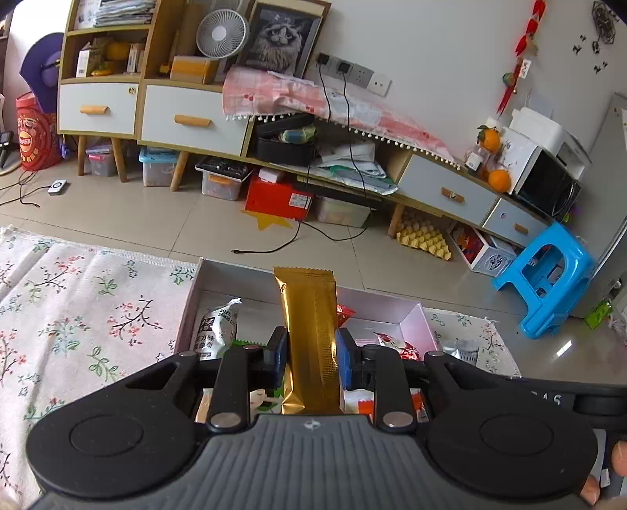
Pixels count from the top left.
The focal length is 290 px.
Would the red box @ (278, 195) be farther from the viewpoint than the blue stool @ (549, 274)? no
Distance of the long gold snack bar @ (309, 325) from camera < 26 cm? yes
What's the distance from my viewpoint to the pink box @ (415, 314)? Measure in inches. 13.1 in
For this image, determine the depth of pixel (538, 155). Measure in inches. 34.1 in
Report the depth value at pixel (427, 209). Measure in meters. 1.078 m
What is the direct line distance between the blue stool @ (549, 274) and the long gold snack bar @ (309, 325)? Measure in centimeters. 169.7 cm
